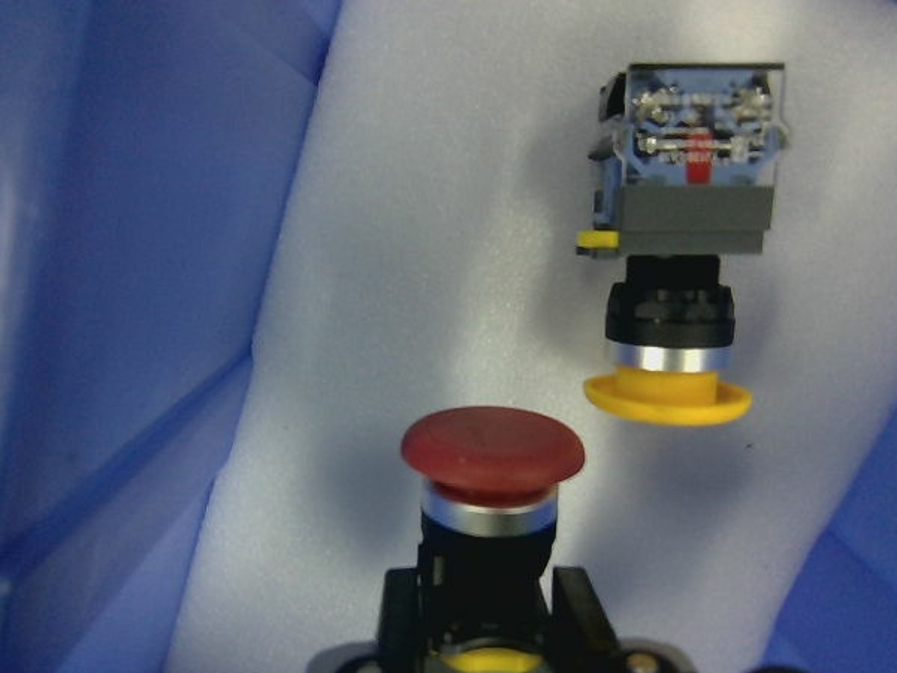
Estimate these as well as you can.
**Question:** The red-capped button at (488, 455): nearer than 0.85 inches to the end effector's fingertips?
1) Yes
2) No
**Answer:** 2) No

